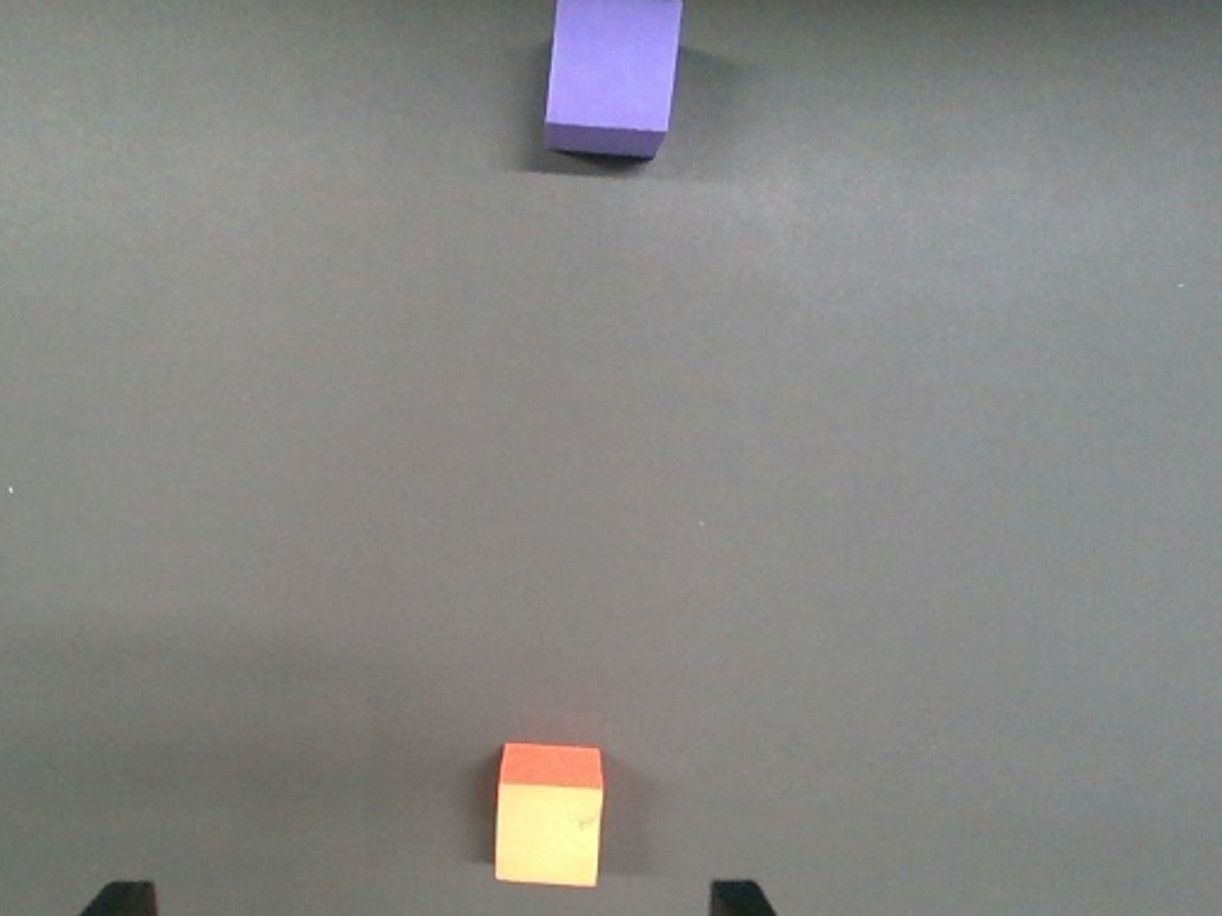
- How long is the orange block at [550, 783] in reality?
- 3.3 inches.
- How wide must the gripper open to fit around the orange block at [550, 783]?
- 2.4 inches.
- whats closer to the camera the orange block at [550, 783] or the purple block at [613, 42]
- The purple block.
